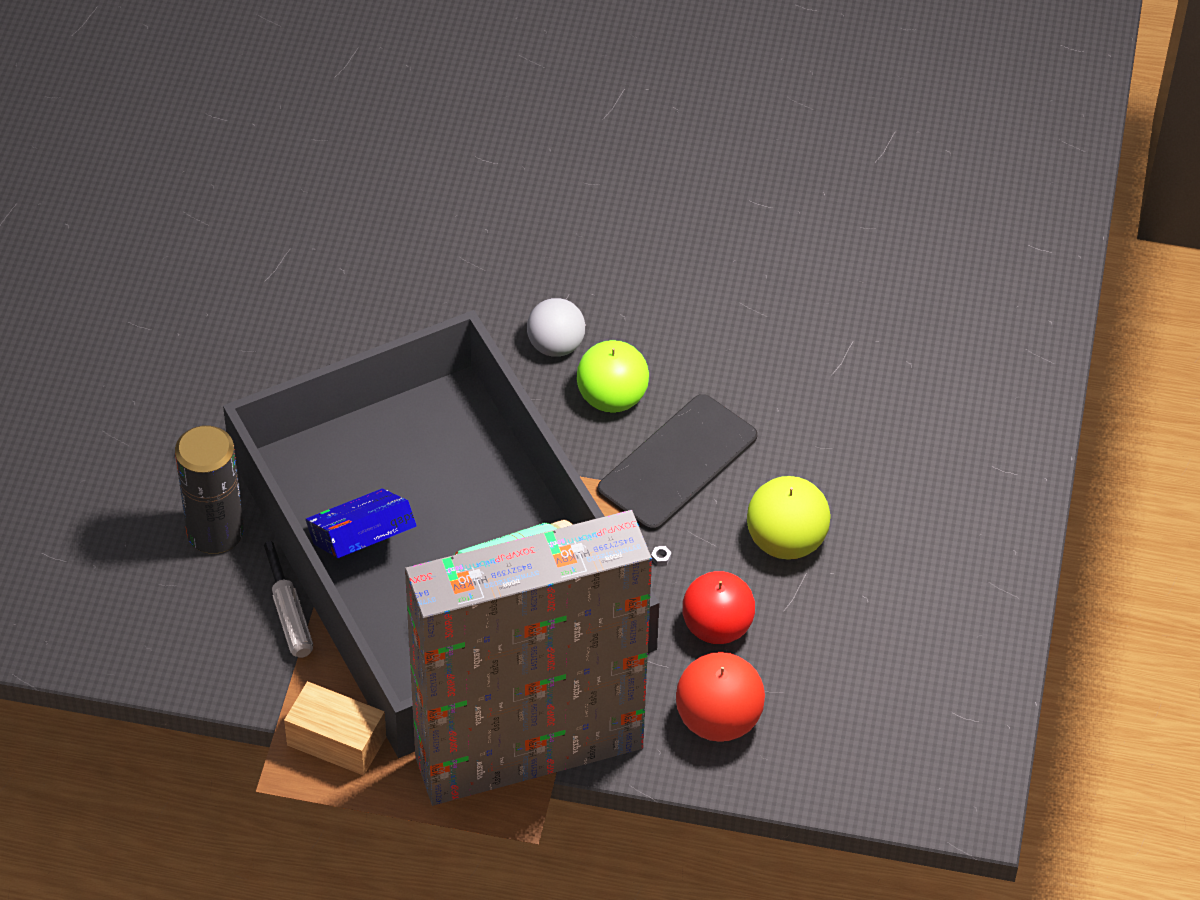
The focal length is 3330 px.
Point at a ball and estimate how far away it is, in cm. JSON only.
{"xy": [556, 327], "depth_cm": 320.2}
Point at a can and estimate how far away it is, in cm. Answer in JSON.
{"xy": [209, 489], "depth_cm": 301.3}
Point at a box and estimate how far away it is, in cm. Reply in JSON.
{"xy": [360, 522], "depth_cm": 303.0}
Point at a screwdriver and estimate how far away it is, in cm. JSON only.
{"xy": [289, 608], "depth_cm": 303.5}
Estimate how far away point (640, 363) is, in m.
3.172
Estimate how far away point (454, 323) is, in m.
3.171
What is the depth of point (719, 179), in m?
3.388
